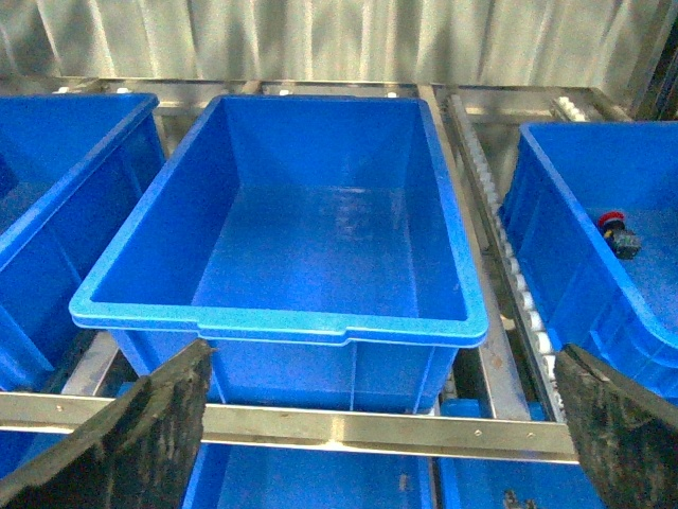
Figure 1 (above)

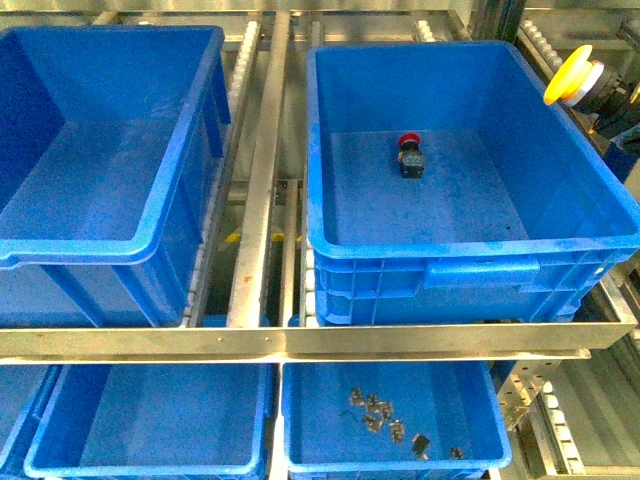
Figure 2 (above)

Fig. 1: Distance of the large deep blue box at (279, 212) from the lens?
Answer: Approx. 74.0 centimetres.
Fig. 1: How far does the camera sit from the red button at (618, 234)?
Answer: Approx. 66.1 centimetres.
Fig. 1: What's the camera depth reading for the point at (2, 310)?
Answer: Approx. 40.8 centimetres.
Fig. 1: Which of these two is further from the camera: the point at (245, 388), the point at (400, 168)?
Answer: The point at (400, 168).
